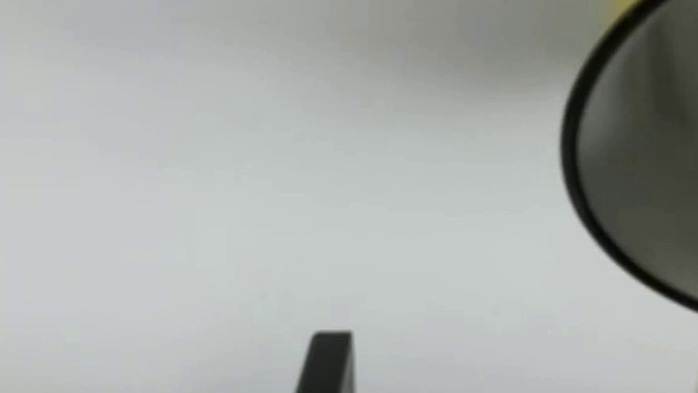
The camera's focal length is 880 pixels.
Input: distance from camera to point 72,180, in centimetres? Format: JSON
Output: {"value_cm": 36.5}
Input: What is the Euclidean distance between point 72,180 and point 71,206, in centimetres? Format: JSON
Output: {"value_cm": 2.2}
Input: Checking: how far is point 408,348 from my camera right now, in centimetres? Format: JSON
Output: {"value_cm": 40.1}
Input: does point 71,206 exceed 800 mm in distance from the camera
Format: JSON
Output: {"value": false}
